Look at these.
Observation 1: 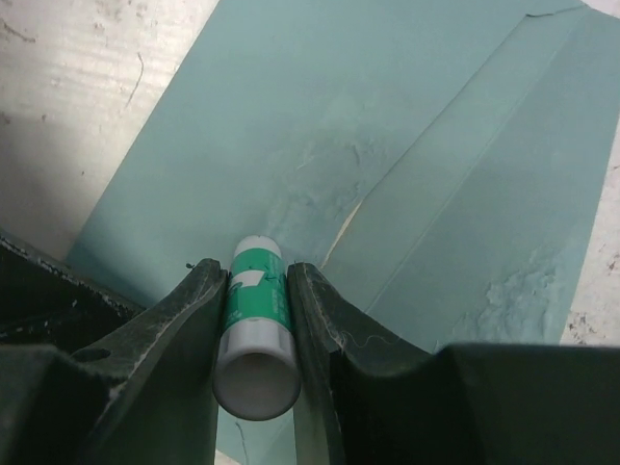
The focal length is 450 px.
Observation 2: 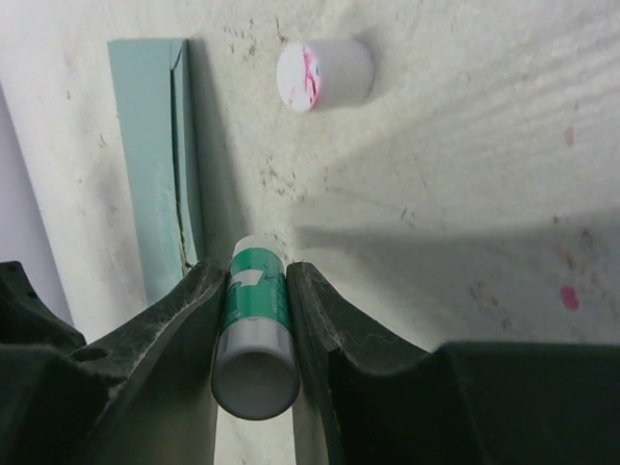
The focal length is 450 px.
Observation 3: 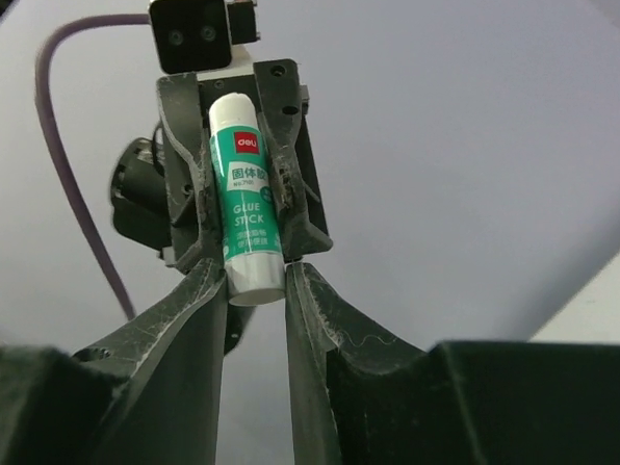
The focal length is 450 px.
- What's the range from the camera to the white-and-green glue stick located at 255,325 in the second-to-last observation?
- 10.6 centimetres
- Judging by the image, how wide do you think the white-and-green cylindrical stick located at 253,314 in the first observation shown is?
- 1.7 centimetres
